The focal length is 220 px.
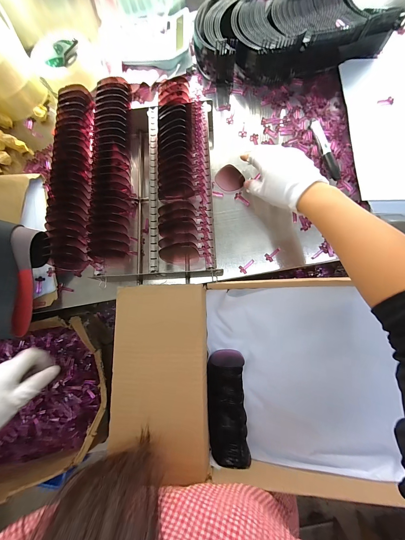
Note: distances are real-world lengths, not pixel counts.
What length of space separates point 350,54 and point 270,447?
750mm

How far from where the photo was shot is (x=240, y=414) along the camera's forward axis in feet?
1.115

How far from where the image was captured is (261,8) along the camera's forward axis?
1.373ft

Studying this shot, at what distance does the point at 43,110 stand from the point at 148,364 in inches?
22.33

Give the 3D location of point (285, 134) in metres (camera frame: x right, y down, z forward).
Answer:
(0.162, -0.267, 0.426)

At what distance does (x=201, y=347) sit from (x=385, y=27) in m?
0.636

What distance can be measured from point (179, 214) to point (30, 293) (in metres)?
0.286

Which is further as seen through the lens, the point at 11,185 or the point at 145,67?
the point at 145,67

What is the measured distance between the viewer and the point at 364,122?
0.405 meters

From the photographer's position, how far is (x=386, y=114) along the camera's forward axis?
40.7 centimetres

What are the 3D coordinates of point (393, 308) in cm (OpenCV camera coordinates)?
(18.1, 3.7, 20.6)

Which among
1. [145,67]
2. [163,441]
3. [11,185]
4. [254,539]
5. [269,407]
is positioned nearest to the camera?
[254,539]

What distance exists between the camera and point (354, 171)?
1.286 ft

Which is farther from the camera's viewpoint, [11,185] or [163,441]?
[11,185]

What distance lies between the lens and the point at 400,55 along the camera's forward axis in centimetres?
44.7

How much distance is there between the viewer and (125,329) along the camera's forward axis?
0.329 meters

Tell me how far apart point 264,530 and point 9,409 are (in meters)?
0.300

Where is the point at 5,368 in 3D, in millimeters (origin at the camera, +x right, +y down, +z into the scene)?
(-249, 124, 274)

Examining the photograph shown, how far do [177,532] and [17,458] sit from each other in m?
0.487

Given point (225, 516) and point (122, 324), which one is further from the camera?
point (122, 324)

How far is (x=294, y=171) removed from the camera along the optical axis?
12.32 inches

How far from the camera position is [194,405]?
306mm

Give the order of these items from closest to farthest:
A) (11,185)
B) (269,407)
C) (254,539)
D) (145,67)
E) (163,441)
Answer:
(254,539), (163,441), (269,407), (11,185), (145,67)
